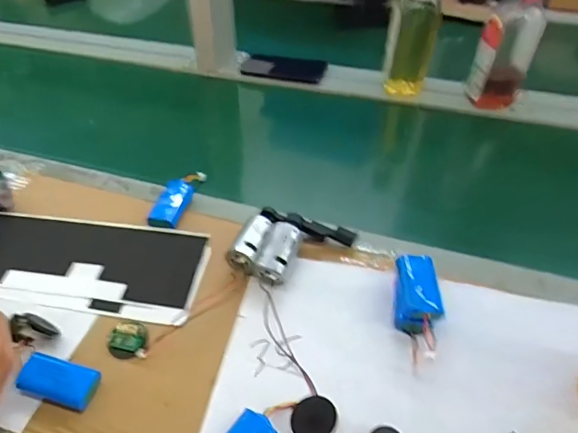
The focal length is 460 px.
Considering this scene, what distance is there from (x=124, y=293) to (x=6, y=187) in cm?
23.8

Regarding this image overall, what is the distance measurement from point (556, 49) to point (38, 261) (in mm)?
1352

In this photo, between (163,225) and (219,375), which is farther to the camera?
(163,225)

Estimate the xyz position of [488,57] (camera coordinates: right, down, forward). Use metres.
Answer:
(0.279, -0.221, 0.693)

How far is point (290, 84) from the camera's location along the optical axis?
2.644 feet

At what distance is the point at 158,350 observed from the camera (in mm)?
419

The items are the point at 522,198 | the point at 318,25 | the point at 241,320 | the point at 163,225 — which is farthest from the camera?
the point at 318,25

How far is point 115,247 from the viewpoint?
51.1 centimetres

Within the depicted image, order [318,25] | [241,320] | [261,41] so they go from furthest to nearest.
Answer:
[261,41], [318,25], [241,320]

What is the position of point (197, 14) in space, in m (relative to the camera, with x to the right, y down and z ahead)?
(-0.150, -0.326, 0.761)

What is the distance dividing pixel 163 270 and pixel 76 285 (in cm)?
9.3

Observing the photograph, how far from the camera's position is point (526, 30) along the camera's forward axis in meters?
0.698

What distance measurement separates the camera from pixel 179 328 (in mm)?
431

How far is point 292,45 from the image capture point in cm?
113.9

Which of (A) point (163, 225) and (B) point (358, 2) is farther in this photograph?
(B) point (358, 2)

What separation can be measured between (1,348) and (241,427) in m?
0.205

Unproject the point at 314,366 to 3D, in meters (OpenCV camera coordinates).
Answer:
(0.024, 0.142, 0.430)

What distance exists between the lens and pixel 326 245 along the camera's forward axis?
52.5 centimetres

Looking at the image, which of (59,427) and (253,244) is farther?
(253,244)

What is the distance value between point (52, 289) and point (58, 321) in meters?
0.045

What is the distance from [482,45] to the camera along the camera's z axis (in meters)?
0.700

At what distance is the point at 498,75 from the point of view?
29.42 inches

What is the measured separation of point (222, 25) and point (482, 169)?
507 mm
